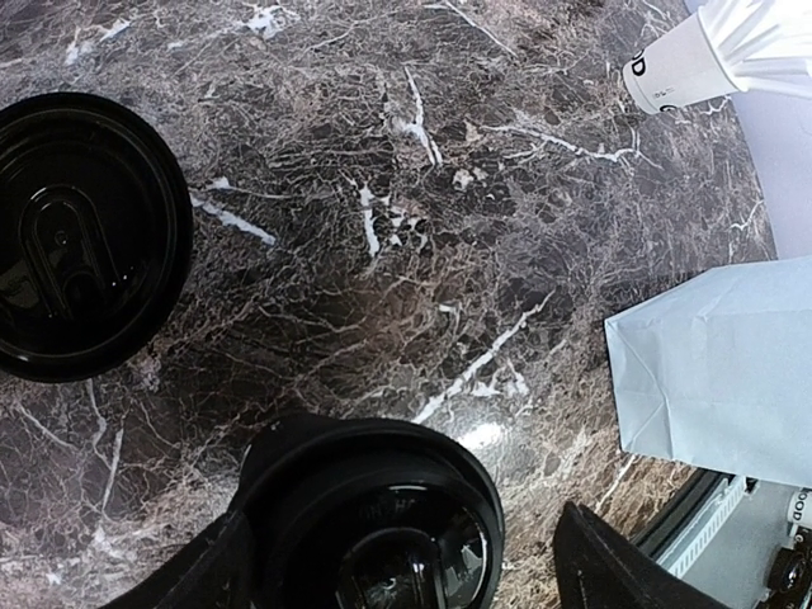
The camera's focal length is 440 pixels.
The arm brings its fingertips to the cup at (680, 70) by translating the gripper 10.0 in to the right, 6.4 in up and 11.6 in forward.
